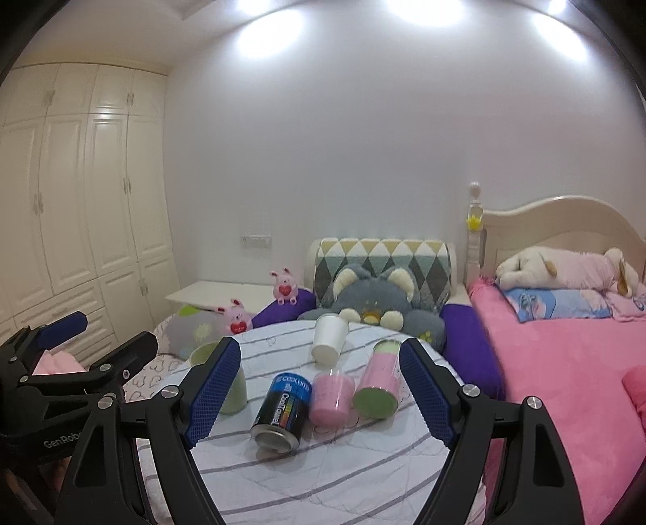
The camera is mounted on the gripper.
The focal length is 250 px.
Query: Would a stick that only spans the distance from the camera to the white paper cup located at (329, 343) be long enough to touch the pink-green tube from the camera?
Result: yes
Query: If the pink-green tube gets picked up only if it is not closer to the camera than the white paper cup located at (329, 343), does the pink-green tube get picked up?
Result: no
